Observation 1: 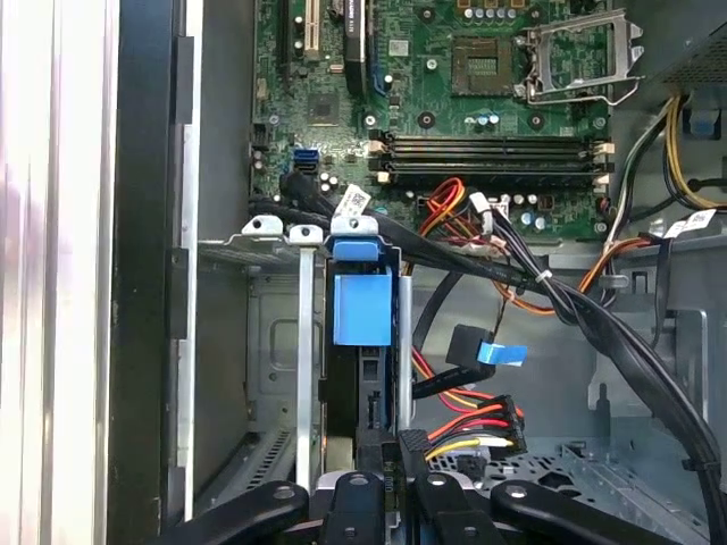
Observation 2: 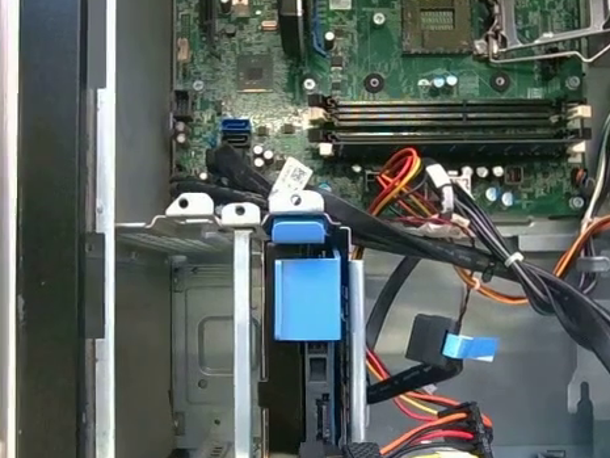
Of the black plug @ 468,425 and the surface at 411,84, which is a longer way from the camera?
surface at 411,84

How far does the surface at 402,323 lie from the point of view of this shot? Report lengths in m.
0.320

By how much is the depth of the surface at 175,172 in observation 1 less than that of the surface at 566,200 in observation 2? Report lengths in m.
0.153

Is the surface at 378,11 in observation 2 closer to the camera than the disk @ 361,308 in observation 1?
No.

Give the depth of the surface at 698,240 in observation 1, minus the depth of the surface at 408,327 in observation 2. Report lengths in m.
-0.104

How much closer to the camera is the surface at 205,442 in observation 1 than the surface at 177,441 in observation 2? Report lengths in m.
0.089

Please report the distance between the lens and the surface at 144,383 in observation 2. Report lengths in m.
0.249

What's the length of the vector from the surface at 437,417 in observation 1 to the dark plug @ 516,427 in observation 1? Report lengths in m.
0.141

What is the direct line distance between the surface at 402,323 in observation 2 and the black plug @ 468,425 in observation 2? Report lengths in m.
0.136

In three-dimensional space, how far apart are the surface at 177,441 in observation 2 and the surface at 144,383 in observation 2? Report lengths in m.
0.080

